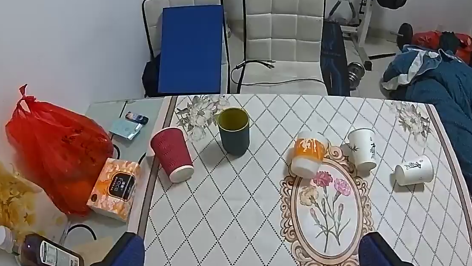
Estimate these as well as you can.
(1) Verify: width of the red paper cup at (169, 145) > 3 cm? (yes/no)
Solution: yes
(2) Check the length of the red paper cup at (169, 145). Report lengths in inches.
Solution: I'd guess 5.0 in.
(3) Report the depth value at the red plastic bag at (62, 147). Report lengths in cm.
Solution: The red plastic bag at (62, 147) sits about 47.9 cm away.
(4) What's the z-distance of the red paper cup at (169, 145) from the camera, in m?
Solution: I'd say 0.564 m.
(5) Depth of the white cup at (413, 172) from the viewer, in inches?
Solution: 20.8 in.
